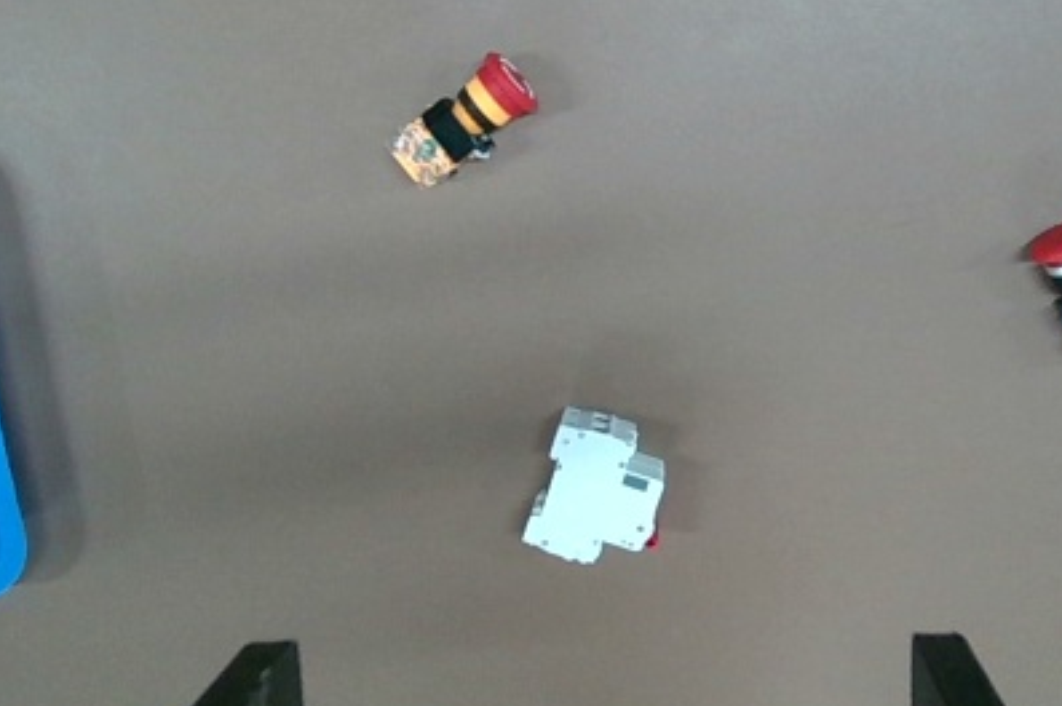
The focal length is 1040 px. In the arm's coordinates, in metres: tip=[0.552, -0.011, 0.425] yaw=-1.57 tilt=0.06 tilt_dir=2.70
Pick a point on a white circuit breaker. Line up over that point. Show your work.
White circuit breaker: pixel (600, 501)
Spot straight below the gripper: (667, 257)
Gap right in the image ≈ -0.037 m
Gap up in the image ≈ -0.131 m
Image right, in the arm's axes = (cos(yaw), sin(yaw)) = (cos(-1.57), sin(-1.57)) = (0.001, -1.000)
Image up, in the arm's axes = (-sin(yaw), cos(yaw)) = (1.000, 0.001)
Move = gap right * image right + gap up * image up = -0.037 * (0.001, -1.000) + (-0.131) * (1.000, 0.001) = (-0.131, 0.037) m
Goal = tip + move = (0.552, -0.011) + (-0.131, 0.037) = (0.421, 0.026) m
Length of the move = sqrt((-0.131)^2 + 0.037^2) = 0.136 m
Lined up before moving (within 0.02 m)? 0.136 >= 0.02, so no
